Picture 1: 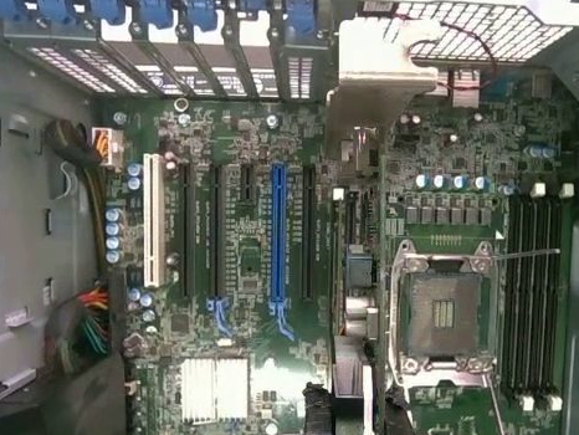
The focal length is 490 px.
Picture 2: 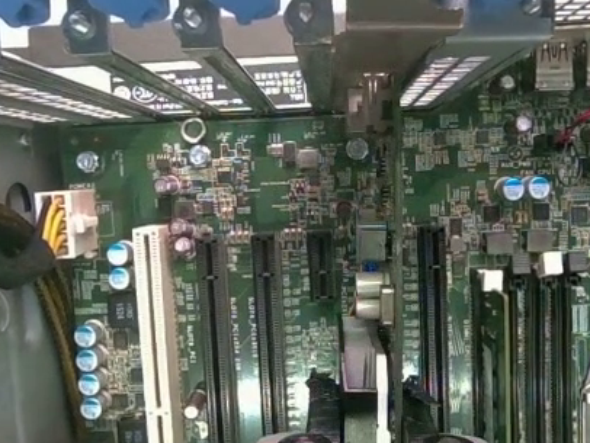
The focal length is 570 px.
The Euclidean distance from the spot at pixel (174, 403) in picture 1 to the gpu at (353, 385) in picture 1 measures 24.2 cm.
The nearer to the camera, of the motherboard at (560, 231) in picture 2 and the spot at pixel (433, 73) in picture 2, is the spot at pixel (433, 73) in picture 2.
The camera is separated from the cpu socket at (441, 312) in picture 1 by 33.0 cm.
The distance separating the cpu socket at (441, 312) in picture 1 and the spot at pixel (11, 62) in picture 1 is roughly 28.7 cm.
